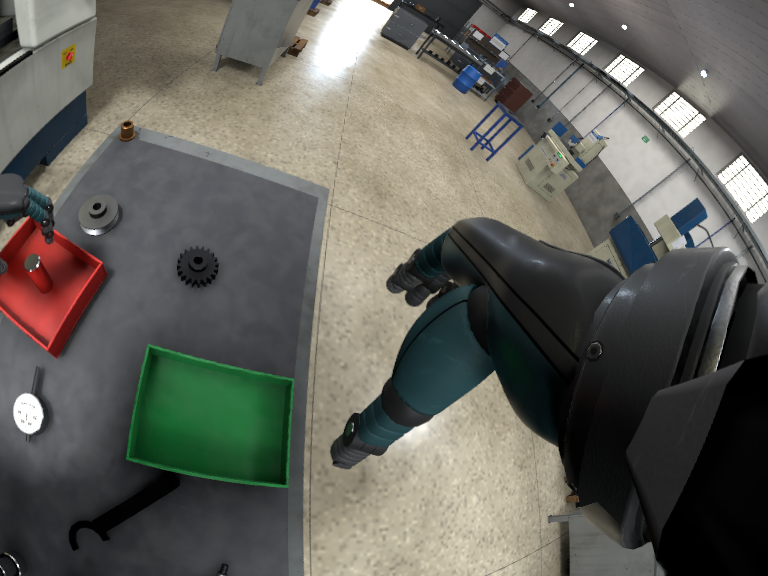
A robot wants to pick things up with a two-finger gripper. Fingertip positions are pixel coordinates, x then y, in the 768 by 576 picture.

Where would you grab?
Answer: [[77, 223], [120, 208]]

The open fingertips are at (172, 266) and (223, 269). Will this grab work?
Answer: Yes

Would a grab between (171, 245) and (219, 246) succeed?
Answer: No

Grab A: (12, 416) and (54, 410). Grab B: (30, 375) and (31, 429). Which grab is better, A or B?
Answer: A

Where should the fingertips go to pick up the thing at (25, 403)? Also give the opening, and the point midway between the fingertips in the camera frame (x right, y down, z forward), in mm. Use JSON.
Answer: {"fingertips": [[11, 414], [56, 409]], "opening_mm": 88, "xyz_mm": [-479, 170, 211]}

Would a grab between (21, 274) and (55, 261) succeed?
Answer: Yes

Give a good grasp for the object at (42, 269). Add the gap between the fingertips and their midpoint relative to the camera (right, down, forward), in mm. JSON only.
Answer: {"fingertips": [[27, 284], [50, 263]], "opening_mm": 50, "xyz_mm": [-507, -21, 263]}

